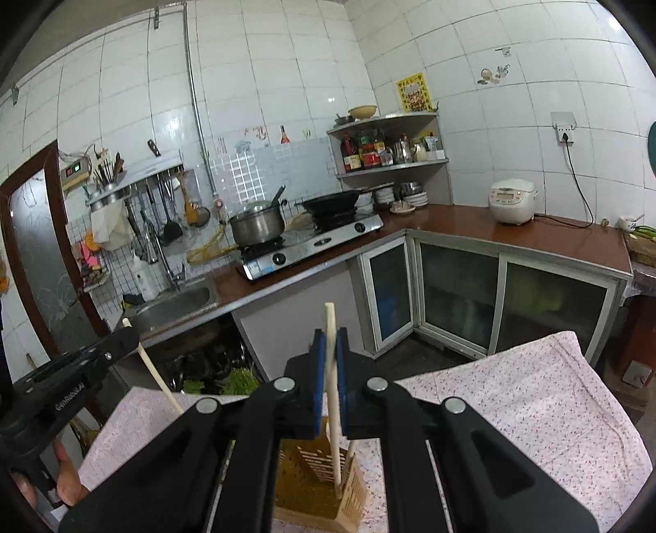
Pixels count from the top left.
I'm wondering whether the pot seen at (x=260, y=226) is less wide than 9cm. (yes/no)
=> No
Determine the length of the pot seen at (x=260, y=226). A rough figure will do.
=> Maybe 24cm.
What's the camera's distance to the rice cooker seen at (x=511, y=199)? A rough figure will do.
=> 87cm from the camera.
